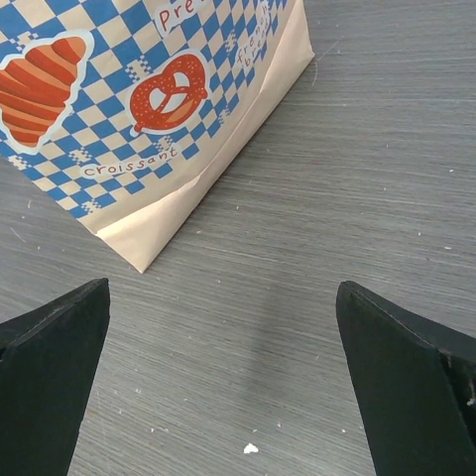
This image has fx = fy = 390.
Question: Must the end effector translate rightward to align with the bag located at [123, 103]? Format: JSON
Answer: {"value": false}

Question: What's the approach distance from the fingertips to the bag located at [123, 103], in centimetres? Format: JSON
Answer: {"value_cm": 11.7}

